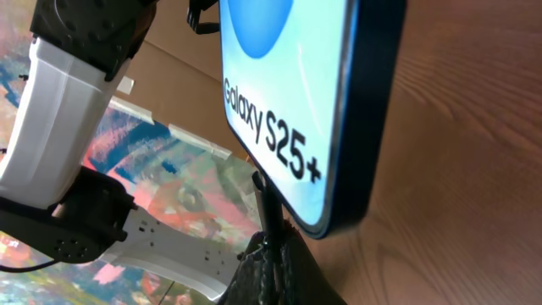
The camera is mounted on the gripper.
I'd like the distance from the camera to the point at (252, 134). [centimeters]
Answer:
7.2 cm.
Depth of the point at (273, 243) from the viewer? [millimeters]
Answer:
That's 83 mm.
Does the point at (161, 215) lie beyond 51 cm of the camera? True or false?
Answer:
True.
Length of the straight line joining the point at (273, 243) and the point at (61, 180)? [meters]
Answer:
Around 0.280 m, point to point.
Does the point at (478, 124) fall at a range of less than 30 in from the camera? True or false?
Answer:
True.
